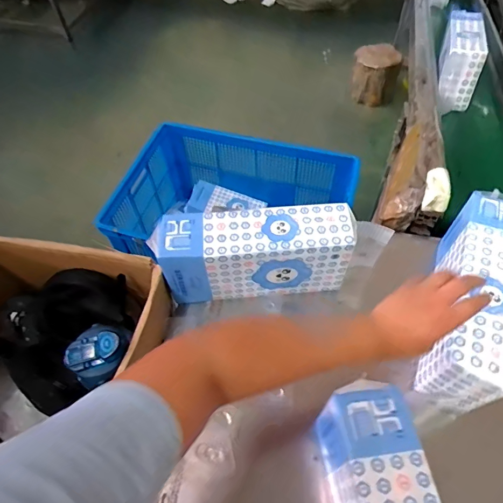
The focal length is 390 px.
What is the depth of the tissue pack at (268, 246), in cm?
71.7
